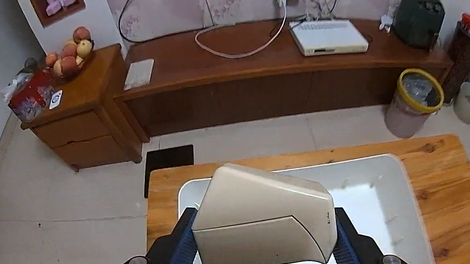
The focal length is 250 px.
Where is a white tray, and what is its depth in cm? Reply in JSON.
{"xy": [404, 202], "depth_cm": 31.4}
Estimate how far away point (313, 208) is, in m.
0.092
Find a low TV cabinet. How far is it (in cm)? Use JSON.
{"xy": [282, 66], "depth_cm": 97.8}
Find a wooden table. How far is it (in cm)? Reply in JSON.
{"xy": [442, 177], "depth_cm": 39.9}
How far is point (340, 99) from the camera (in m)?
1.236
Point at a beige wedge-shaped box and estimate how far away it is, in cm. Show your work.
Position in the image: (261, 218)
Opposite edges: (194, 220), (334, 209)
Apparent size = √((334 − 194)² + (220 − 209)²) = 140 px
True size ≈ 5.4 cm
Distance = focal length × true size / apparent size = 250 × 5.4 / 140 = 9.6 cm
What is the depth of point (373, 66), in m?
1.022
